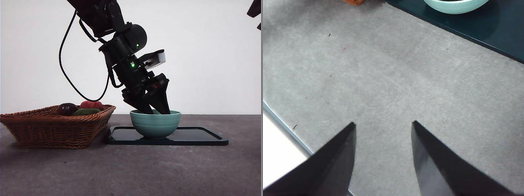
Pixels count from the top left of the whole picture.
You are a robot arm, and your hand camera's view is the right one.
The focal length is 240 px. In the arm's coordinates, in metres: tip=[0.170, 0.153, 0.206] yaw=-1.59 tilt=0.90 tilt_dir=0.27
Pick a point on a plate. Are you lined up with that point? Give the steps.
Plate: pixel (510, 25)
Spot straight below the gripper: (435, 167)
Error right in the picture: about 0.115 m
Error up in the picture: about 0.171 m
Picture right, in the arm's axes = (cos(yaw), sin(yaw)) = (cos(-1.59), sin(-1.59)) = (-0.019, -1.000)
Picture up, in the arm's axes = (-sin(yaw), cos(yaw)) = (1.000, -0.019)
Move = error right * picture right + error up * picture up = 0.115 * (-0.019, -1.000) + 0.171 * (1.000, -0.019) = (0.169, -0.118) m
Target = tip + move = (0.170, 0.153) + (0.169, -0.118) = (0.339, 0.035) m
Distance to move = sqrt(0.169^2 + (-0.118)^2) = 0.206 m
Lined up (within 0.02 m)? 0.206 >= 0.02, so no
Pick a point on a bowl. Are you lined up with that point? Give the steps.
Bowl: pixel (474, 2)
Spot straight below the gripper: (435, 167)
Error right in the picture: about 0.071 m
Error up in the picture: about 0.181 m
Picture right, in the arm's axes = (cos(yaw), sin(yaw)) = (cos(-1.59), sin(-1.59)) = (-0.019, -1.000)
Picture up, in the arm's axes = (-sin(yaw), cos(yaw)) = (1.000, -0.019)
Move = error right * picture right + error up * picture up = 0.071 * (-0.019, -1.000) + 0.181 * (1.000, -0.019) = (0.180, -0.074) m
Target = tip + move = (0.170, 0.153) + (0.180, -0.074) = (0.350, 0.079) m
Distance to move = sqrt(0.180^2 + (-0.074)^2) = 0.195 m
Lined up (within 0.02 m)? 0.195 >= 0.02, so no
